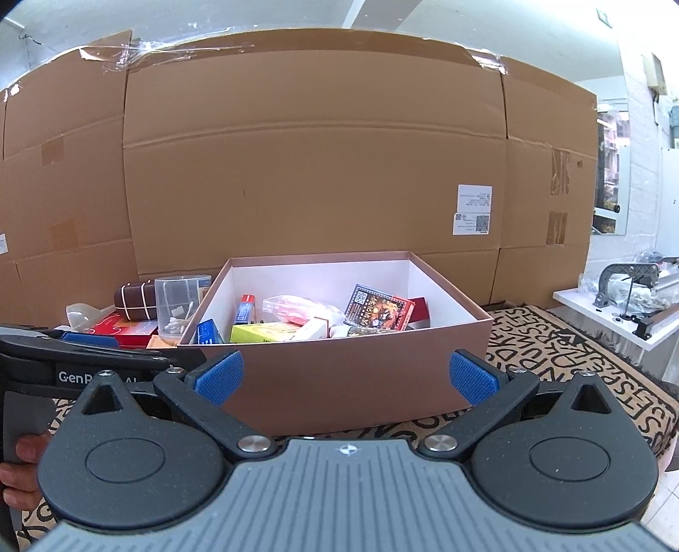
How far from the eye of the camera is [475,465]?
0.05m

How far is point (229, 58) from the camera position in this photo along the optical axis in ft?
1.26

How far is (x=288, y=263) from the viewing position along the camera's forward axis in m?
0.50

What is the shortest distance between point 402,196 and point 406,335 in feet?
0.96

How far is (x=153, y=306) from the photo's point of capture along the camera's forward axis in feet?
1.46

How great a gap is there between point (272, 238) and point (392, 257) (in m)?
0.20

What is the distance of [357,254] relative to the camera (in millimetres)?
521

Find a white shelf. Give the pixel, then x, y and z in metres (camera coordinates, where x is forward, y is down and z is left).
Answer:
(615, 314), at (0.507, 0.086, -0.581)

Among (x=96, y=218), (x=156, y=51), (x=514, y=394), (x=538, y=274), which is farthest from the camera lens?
(x=538, y=274)

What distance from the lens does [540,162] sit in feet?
1.75

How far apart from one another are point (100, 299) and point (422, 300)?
0.58 m

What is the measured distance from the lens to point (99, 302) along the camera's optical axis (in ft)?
1.51

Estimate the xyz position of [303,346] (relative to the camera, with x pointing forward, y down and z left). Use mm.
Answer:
(263, 60, 39)

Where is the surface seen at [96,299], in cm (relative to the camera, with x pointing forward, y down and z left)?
(45.7, 4.7, 47.5)

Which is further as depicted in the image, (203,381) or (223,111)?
(223,111)

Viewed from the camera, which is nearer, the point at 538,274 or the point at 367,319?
the point at 367,319

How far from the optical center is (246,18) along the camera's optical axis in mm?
1143

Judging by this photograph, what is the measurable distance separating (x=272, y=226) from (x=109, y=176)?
31.0 centimetres
